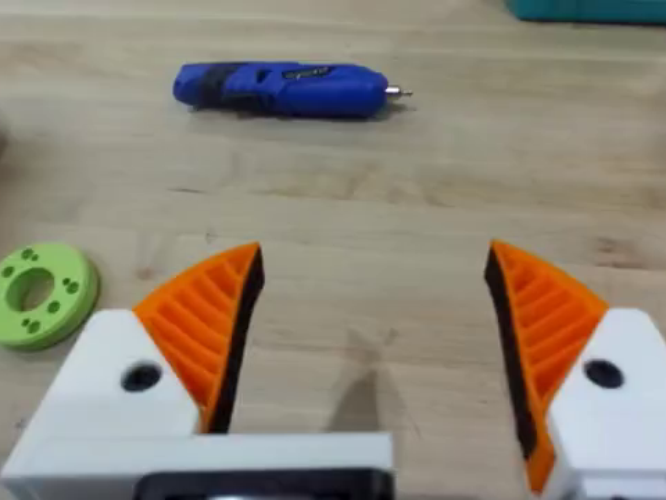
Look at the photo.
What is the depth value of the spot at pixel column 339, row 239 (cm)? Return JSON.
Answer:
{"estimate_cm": 28.3}
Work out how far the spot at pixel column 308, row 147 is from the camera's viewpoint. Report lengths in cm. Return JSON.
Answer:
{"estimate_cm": 32.3}
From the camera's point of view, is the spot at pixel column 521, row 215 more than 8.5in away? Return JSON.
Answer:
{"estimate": true}
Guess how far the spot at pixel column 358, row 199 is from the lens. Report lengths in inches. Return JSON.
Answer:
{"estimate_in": 11.7}
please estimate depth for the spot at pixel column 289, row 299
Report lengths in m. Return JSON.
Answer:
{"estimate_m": 0.266}
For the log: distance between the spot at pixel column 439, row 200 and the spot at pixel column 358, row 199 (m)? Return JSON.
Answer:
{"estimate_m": 0.047}
